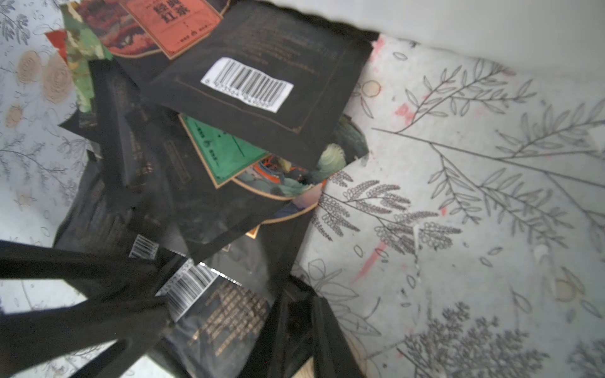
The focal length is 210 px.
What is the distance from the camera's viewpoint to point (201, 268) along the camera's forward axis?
0.332 ft

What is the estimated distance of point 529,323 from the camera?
0.082 metres

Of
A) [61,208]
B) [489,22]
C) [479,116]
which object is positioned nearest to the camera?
[489,22]

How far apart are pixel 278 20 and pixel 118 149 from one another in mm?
101

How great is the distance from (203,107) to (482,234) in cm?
12.4

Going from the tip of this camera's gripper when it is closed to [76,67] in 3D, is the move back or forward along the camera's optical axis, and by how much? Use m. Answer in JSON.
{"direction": "forward", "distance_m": 0.022}

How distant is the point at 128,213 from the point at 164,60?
0.074m

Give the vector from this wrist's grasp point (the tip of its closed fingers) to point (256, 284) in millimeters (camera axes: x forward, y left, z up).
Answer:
(1, 20, 11)

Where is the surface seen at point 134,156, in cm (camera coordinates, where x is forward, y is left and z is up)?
(10.6, 8.3, 1.5)

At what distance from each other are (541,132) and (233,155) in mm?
126

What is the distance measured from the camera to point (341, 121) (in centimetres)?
10.0

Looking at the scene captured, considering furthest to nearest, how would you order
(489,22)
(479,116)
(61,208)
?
(61,208), (479,116), (489,22)

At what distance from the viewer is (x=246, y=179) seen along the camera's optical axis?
0.087 m

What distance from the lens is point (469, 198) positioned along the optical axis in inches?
3.56

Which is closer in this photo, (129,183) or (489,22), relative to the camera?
(489,22)

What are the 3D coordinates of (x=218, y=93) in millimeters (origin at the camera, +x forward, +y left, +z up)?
(86, 33, 36)

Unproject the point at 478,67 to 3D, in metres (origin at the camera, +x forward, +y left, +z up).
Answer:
(0.093, -0.079, 0.050)

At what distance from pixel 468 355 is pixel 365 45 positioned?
135 mm

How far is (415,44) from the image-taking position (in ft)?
0.331

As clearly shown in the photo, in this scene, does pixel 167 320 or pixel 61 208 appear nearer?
pixel 167 320

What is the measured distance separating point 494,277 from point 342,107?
89 millimetres

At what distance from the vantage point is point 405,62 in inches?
3.99

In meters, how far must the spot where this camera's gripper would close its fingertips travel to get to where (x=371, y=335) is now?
0.033

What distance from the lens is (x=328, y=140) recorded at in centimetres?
8.0

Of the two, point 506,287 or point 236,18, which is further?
point 236,18

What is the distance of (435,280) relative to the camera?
9.1 centimetres

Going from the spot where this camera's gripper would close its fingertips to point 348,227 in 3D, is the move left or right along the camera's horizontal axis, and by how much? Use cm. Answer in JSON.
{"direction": "right", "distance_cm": 2.3}
